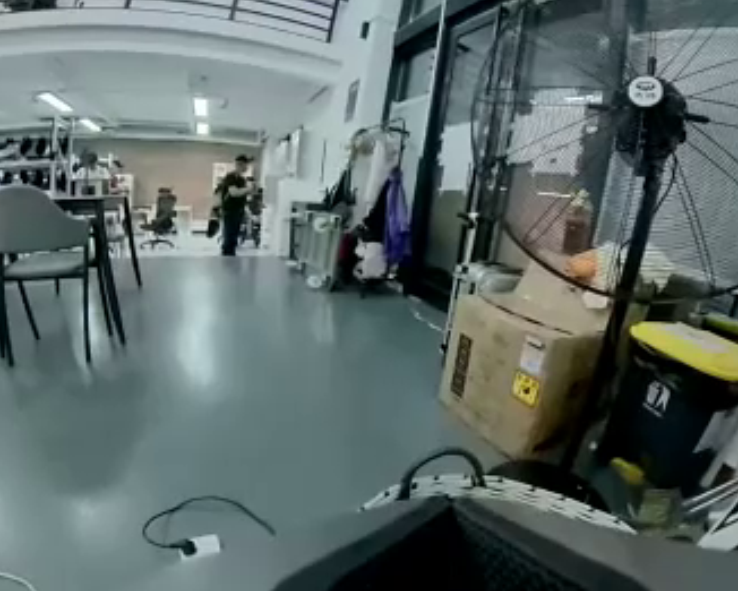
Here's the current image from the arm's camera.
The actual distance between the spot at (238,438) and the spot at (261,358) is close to 643 mm.
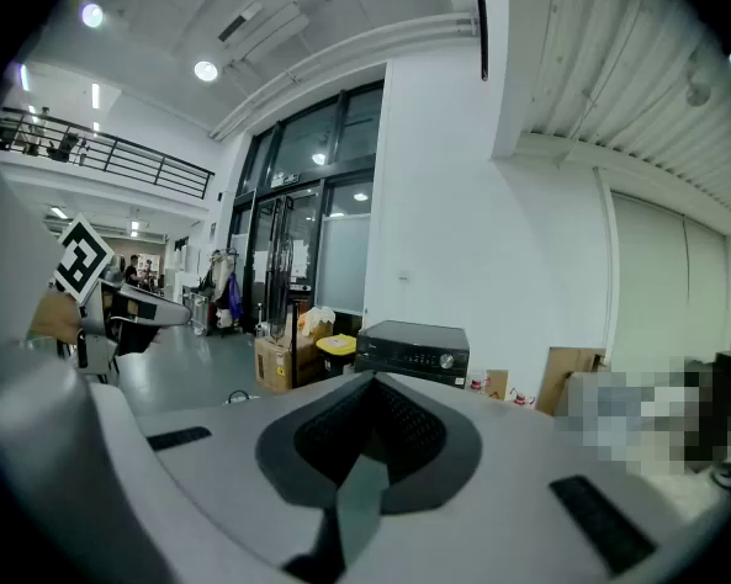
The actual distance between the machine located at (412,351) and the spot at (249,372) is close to 1988 mm.
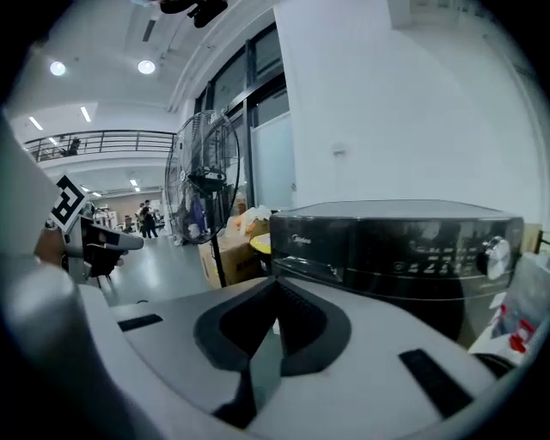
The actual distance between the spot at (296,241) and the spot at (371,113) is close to 1055 mm.
